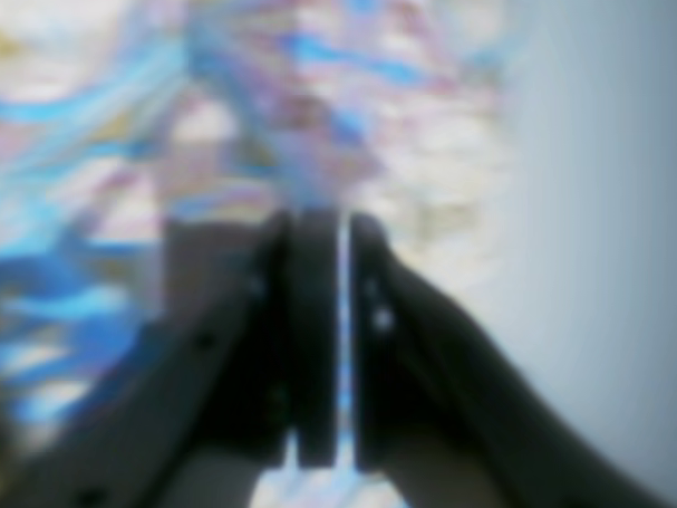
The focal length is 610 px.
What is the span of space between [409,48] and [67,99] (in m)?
0.14

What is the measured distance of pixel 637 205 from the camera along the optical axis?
0.35 metres

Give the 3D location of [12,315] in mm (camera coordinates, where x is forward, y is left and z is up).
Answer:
(198, 107, -20)

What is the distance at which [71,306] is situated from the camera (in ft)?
0.68

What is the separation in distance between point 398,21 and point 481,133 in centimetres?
6.4

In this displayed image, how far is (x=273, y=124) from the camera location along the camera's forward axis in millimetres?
235

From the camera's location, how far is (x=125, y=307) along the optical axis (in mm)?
216

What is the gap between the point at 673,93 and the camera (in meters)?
0.35

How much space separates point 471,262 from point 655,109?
0.496 feet

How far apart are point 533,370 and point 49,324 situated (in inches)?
9.37

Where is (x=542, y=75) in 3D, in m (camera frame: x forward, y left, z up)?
(0.300, -0.098, 0.086)

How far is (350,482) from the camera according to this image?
27.4cm

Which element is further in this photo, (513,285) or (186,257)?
(513,285)

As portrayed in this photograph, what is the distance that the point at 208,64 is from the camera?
22.0 cm

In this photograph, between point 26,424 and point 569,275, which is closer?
point 26,424

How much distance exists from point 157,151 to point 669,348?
0.34 m

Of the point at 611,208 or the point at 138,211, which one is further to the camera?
the point at 611,208

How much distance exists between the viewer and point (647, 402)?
14.98 inches

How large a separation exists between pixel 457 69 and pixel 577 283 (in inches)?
5.38

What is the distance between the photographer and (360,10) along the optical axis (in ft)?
0.81

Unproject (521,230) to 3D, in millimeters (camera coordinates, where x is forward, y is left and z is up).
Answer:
(307, -91, 11)
